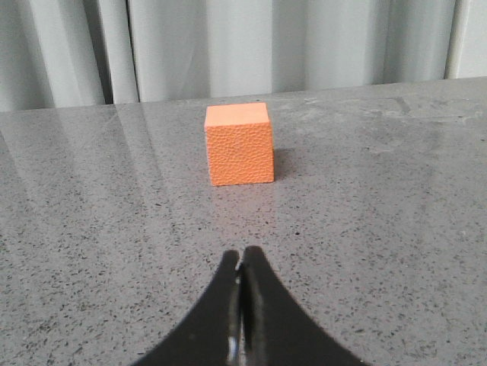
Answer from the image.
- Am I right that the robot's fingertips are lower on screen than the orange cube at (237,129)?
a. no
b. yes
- b
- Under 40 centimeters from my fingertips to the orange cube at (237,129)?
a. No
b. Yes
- b
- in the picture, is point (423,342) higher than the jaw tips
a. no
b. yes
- a
